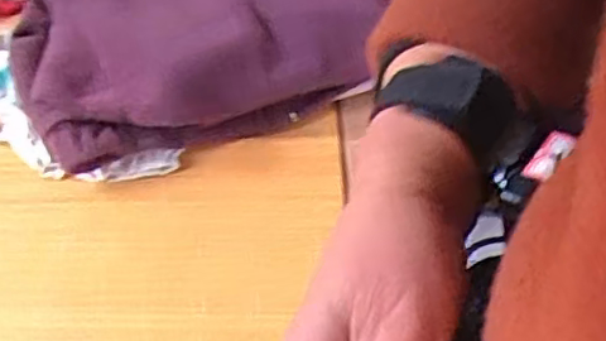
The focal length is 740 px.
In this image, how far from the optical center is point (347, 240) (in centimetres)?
28.8

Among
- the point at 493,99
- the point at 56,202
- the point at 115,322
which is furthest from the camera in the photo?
the point at 56,202

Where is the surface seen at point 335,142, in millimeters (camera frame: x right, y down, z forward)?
(36, -32, 838)

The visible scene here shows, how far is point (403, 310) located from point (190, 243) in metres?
0.482

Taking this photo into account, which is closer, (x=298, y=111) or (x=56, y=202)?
(x=56, y=202)

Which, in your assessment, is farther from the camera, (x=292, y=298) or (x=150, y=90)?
(x=150, y=90)

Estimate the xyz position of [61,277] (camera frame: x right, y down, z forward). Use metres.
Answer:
(-0.236, 0.104, 0.709)

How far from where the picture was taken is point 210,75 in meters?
0.798

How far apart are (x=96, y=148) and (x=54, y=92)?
7.2 cm

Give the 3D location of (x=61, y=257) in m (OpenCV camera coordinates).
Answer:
(-0.241, 0.086, 0.723)

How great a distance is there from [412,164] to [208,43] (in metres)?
0.535

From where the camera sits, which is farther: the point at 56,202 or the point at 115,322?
the point at 56,202

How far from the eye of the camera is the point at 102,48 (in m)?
0.795

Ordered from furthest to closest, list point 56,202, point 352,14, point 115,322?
point 352,14
point 56,202
point 115,322

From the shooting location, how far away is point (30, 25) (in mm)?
829

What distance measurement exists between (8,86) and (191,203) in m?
0.274

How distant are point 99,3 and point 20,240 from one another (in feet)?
0.962

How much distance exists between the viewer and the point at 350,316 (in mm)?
272

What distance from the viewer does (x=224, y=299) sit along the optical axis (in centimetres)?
69.0

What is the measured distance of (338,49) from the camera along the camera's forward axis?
0.836m

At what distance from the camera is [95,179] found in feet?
2.536

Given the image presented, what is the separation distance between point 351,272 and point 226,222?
1.570ft

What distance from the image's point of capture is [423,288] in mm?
277
